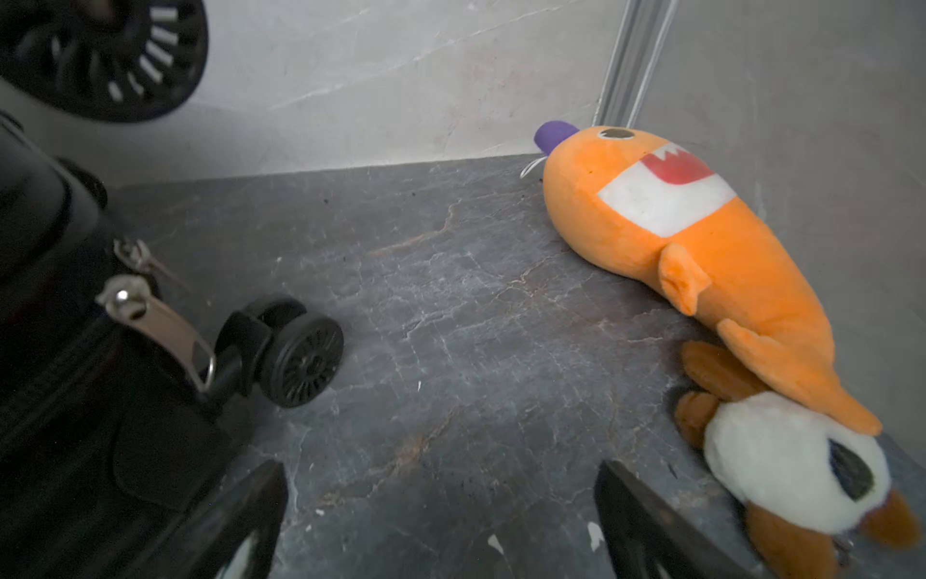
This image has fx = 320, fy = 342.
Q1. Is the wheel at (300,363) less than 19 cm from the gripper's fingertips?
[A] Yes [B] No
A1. [A]

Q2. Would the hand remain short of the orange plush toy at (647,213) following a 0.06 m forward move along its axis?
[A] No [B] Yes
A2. [B]

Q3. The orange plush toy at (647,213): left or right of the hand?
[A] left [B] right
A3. [B]

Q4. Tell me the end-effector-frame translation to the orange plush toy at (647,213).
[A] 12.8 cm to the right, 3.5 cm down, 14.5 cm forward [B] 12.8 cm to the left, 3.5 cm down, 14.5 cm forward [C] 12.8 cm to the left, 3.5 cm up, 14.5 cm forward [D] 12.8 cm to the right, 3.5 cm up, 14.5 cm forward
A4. [D]

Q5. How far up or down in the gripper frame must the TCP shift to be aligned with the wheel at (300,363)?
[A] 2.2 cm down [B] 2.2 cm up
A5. [A]

